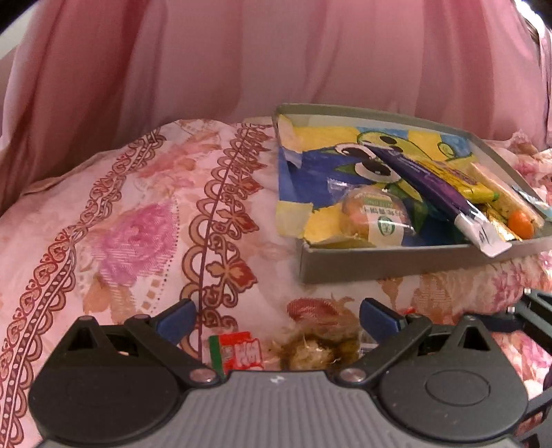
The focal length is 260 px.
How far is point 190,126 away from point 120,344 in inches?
13.06

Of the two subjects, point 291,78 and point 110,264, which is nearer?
point 110,264

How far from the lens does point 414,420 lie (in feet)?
0.125

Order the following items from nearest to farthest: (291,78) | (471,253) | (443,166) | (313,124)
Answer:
(471,253) < (443,166) < (313,124) < (291,78)

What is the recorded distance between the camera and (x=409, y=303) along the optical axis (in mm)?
166

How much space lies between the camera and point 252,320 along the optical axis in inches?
5.98

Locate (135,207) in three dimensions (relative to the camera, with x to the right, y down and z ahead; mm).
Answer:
(-133, -29, 210)

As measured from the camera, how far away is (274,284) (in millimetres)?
163

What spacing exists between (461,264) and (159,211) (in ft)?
0.800

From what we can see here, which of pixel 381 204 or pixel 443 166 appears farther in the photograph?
pixel 443 166

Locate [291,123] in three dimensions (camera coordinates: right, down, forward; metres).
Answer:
(0.018, -0.156, 0.317)

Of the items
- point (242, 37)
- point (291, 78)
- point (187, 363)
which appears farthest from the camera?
point (291, 78)

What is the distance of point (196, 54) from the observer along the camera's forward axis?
1.077ft

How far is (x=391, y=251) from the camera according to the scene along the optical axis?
0.141 metres

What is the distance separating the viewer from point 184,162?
0.784ft

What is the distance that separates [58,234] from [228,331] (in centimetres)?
23.0

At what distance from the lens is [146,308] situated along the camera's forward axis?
146 millimetres

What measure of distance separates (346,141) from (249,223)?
7.92 inches

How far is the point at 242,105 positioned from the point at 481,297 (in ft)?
1.671

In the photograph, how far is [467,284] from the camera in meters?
0.169

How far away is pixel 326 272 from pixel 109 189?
274 millimetres

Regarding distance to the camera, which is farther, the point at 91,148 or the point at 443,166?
the point at 91,148

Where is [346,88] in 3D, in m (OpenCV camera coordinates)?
(0.144, -0.316, 0.453)
